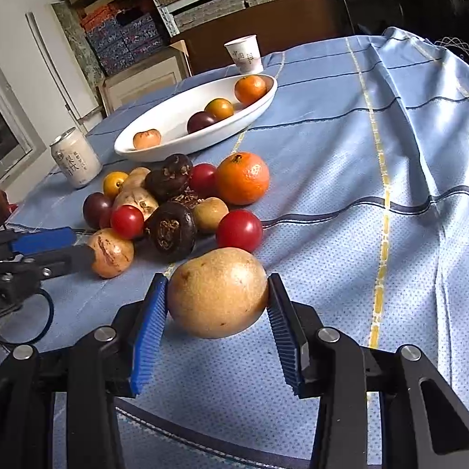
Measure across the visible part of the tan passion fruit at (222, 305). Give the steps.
Real size ≈ 3.6 cm
Endpoints: (201, 255), (235, 334)
Size in pixels = √((235 − 201)² + (334 − 255)²) = 86 px
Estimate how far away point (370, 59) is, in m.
0.409
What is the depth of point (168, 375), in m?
0.132
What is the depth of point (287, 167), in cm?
25.9
